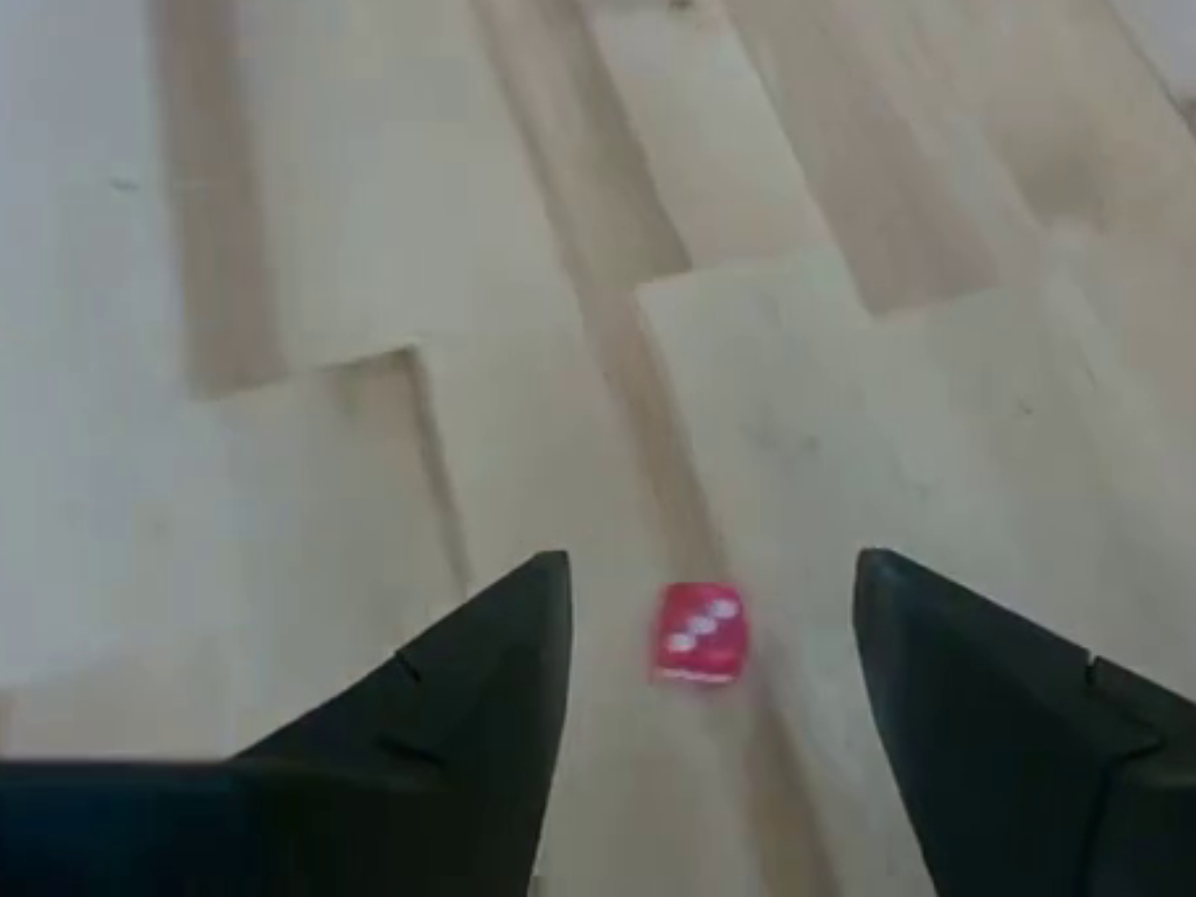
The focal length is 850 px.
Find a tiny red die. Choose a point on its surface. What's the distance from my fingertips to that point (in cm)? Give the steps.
Where the fingertips would meet: at (720, 582), depth ≈ 11.0 cm
Tiny red die: at (696, 628), depth ≈ 13.1 cm
Forward = object depth − fingertip depth = 13.1 − 11.0 = 2.1 cm
Right of the fingertips ≈ -0.2 cm
Down from the fingertips ≈ 1.1 cm
Total distance = √(forward² + right² + down²) = √(2.1² + (-0.2)² + 1.1²) = 2.4 cm
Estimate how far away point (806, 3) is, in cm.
20.3
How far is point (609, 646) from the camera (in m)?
0.142
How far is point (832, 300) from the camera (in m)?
0.169
